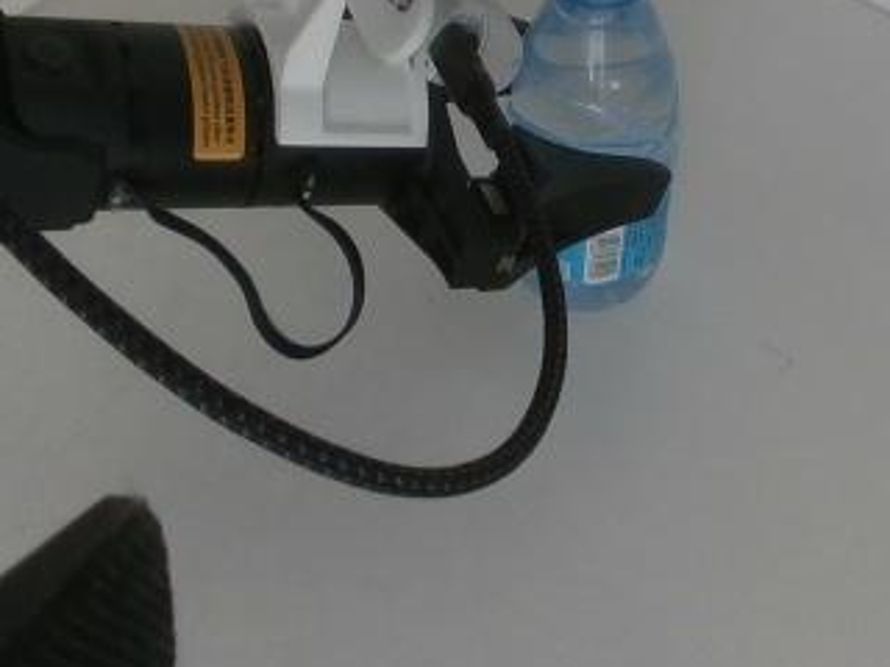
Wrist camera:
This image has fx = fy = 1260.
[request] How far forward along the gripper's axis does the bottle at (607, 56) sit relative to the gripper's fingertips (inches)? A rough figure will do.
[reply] 13 in
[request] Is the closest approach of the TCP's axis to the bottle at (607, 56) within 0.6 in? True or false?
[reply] false
